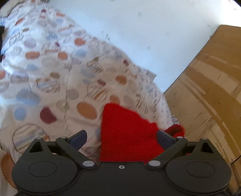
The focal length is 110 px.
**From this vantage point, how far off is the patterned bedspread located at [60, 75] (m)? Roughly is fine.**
0.33

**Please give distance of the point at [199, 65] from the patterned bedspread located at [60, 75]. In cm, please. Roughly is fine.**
150

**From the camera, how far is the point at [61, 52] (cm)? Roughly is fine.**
41

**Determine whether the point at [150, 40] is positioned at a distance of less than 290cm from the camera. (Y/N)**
Y

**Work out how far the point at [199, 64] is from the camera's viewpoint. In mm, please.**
1142

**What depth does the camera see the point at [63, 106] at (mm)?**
262

